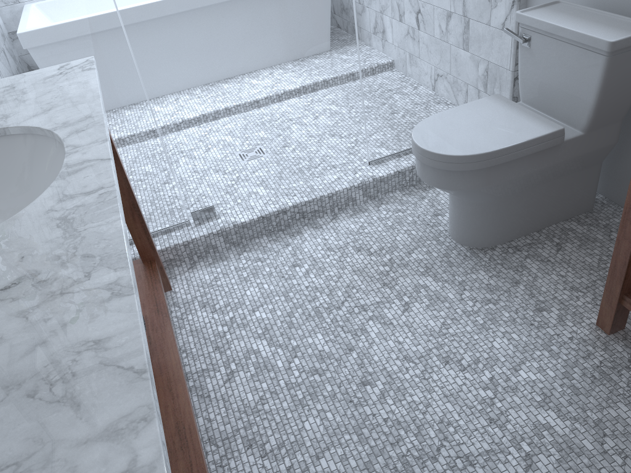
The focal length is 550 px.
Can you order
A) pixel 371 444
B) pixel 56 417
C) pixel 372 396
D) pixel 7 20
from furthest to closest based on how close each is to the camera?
pixel 7 20, pixel 372 396, pixel 371 444, pixel 56 417

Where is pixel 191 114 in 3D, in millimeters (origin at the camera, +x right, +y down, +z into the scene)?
(-1021, -1005, 4492)

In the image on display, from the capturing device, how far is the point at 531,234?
209cm

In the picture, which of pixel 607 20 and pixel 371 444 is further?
pixel 607 20

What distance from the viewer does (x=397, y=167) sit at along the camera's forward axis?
2.41 m

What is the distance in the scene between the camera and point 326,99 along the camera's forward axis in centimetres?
464

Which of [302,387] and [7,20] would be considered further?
[7,20]

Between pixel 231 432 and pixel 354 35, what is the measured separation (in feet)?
15.0

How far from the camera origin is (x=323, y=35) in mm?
5058

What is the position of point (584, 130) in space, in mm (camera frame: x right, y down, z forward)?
(906, -358, 1840)

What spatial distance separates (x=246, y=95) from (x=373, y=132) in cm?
112

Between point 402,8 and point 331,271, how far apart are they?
3.54 metres

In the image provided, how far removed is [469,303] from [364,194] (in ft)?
2.45

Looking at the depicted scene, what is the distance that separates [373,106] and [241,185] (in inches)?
56.0

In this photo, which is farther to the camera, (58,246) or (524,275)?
(524,275)

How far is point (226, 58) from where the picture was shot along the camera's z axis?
4.79 meters

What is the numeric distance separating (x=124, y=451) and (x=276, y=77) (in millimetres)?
4514

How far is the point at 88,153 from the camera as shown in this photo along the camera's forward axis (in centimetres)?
114

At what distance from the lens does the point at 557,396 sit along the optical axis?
4.99ft

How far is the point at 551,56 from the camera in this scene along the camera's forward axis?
1.87m

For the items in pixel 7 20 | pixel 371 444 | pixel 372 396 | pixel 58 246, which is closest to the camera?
pixel 58 246

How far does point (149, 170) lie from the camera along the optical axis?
13.9 feet

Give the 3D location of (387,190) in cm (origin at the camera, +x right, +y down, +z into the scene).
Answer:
(32, -21, 242)
